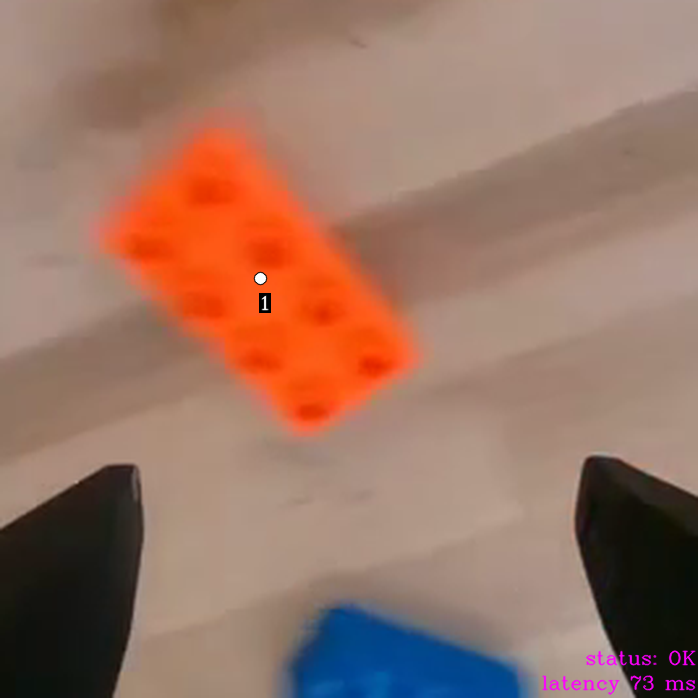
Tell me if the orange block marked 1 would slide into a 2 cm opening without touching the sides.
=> no
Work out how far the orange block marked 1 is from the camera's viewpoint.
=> The camera is 17.3 cm from the orange block marked 1.
